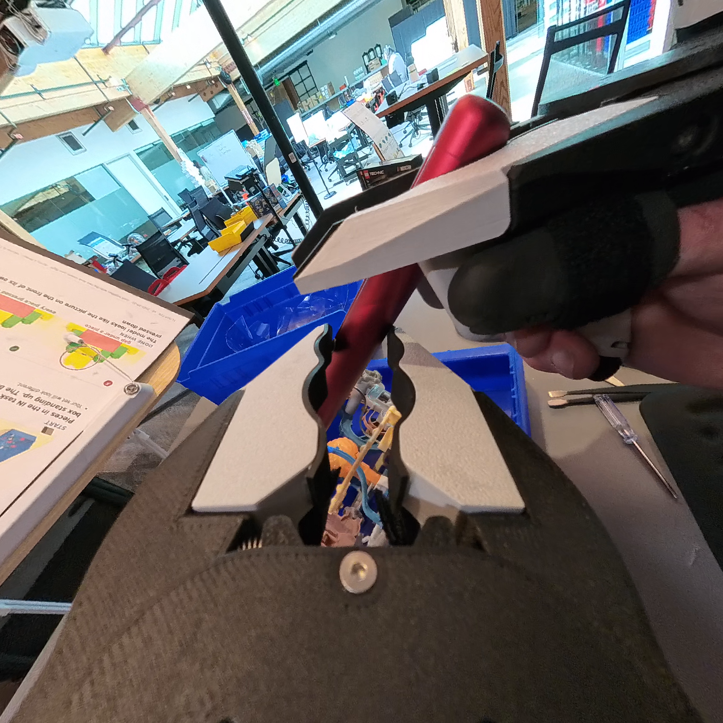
distant one of pixel (434,296), pixel (34,14) = pixel (34,14)
depth at pixel (642,200) = 8 cm
distance from camera to pixel (714,452) = 20 cm
pixel (504,436) camera distance = 8 cm
